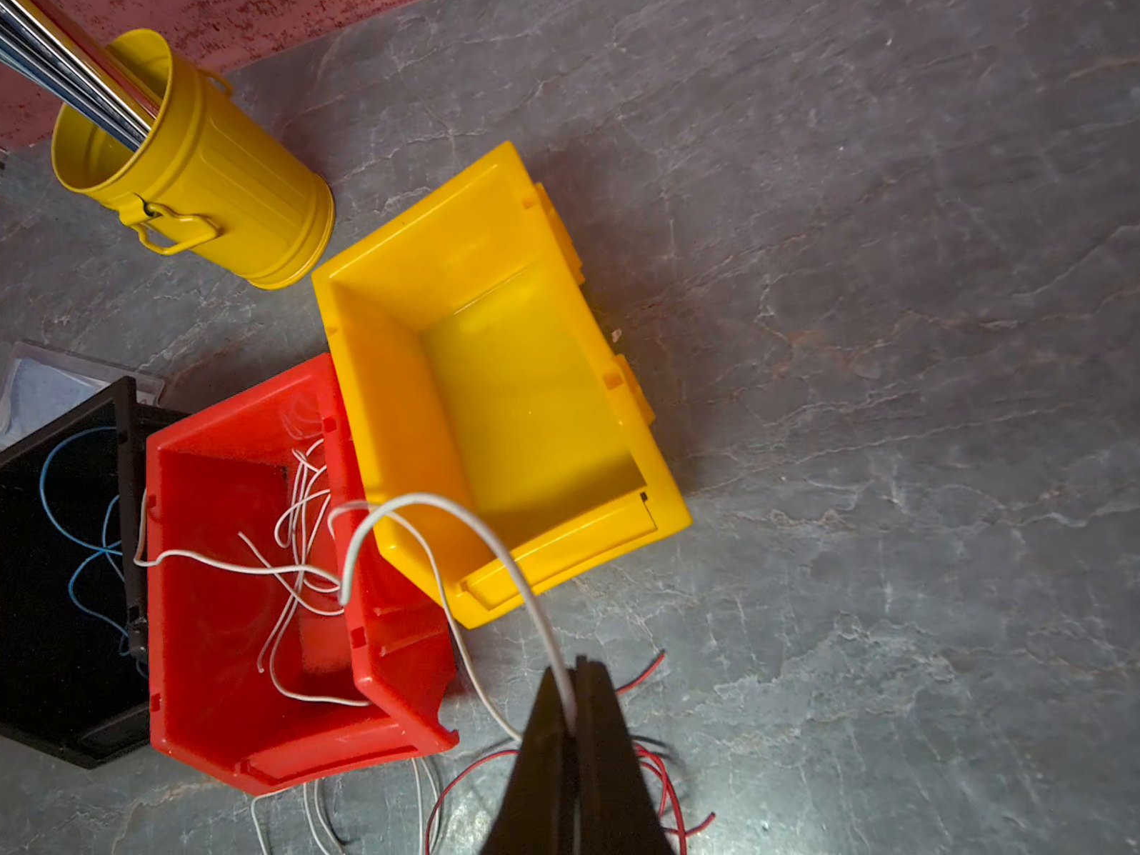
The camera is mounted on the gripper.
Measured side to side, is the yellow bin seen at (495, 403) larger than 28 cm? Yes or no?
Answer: No
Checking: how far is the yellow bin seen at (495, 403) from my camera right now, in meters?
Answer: The yellow bin seen at (495, 403) sits about 0.285 m away.
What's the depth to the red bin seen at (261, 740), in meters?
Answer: It's roughly 0.249 m from the lens.
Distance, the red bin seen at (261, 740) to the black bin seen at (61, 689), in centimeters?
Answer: Approximately 14.1 cm.
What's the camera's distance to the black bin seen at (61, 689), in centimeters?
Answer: I'd say 28.1 cm.
